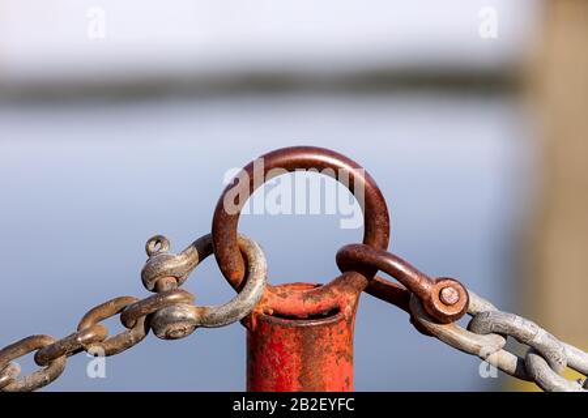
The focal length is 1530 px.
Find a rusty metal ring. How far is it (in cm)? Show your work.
Position in the image: (275, 169)
Edges: (234, 288), (365, 171)
Size in pixels = √((365 - 234)² + (288 - 171)²) = 176 px
Real size ≈ 10.0 cm
Depth = focal length · real size / size in pixels = 1530 · 10.0 / 176 = 86.9 cm
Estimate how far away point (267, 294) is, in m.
0.89
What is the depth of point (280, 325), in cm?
88.1
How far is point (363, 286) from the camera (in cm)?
89.2
